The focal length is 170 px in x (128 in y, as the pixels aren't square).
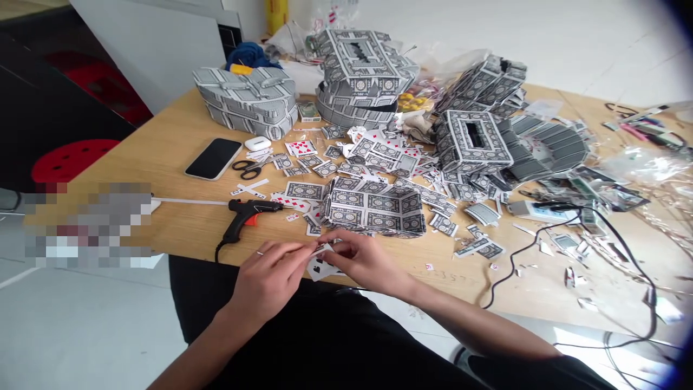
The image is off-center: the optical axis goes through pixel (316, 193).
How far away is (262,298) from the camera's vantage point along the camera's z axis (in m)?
0.190

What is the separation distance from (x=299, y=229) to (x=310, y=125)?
0.403 m

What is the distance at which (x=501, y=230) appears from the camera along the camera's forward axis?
0.409 m

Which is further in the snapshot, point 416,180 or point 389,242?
point 416,180

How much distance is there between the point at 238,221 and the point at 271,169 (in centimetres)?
17.7

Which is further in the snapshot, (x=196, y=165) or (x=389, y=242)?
(x=196, y=165)

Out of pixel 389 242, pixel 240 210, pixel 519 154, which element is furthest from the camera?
pixel 519 154

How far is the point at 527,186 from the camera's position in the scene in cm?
47.4

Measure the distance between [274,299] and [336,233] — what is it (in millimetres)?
132

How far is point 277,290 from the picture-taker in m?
0.193

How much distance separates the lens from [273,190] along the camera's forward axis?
0.380 m

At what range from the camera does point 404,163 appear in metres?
0.454

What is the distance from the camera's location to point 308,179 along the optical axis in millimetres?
409

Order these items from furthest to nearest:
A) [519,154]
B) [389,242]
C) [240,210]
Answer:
[519,154], [389,242], [240,210]

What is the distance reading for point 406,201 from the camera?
379mm

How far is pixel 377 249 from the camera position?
0.760 ft

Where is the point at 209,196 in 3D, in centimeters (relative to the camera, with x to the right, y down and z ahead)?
(-22.3, 0.7, 35.2)

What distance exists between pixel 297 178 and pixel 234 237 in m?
0.210

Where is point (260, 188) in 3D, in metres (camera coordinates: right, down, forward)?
(-0.126, -0.017, 0.379)

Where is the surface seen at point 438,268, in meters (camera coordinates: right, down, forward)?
(0.245, 0.196, 0.339)

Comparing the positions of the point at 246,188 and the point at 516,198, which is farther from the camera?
the point at 516,198

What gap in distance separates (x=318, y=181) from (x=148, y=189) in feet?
1.146

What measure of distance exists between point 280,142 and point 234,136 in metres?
0.118
